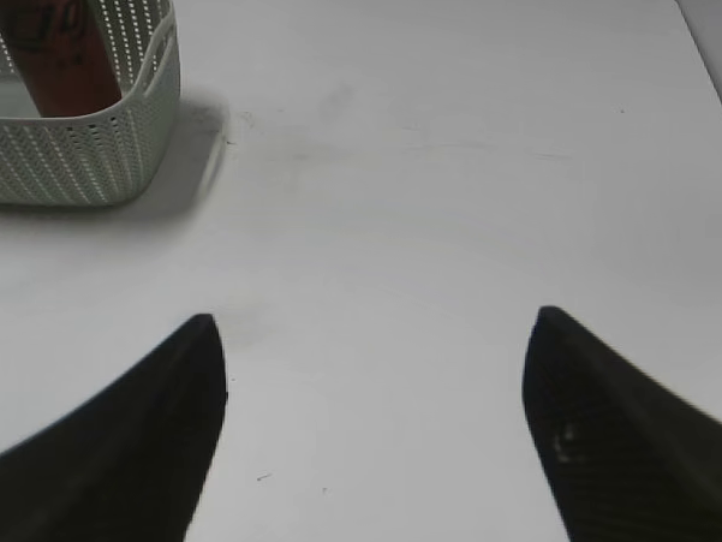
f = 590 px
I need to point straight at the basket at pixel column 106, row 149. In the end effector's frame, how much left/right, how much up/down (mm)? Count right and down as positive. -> [-148, 21]
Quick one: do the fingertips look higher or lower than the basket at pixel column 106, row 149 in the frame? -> lower
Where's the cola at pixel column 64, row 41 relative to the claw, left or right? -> left
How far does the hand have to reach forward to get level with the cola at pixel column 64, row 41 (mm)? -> 255
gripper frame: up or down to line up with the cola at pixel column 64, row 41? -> up
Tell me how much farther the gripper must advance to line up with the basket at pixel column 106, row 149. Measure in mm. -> 227
